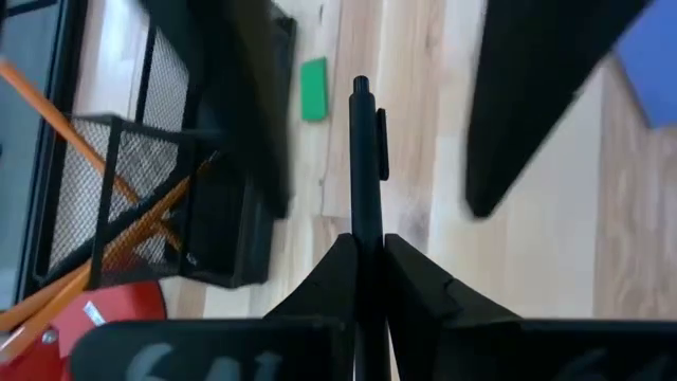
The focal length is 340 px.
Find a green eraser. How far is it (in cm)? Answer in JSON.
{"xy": [313, 90], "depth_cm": 25.2}
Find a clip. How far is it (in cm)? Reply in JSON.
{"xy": [382, 143], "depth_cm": 11.7}
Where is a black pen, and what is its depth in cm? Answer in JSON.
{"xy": [366, 159], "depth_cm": 11.2}
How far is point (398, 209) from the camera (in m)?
0.224
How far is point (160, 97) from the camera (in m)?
0.280
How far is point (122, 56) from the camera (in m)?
0.357
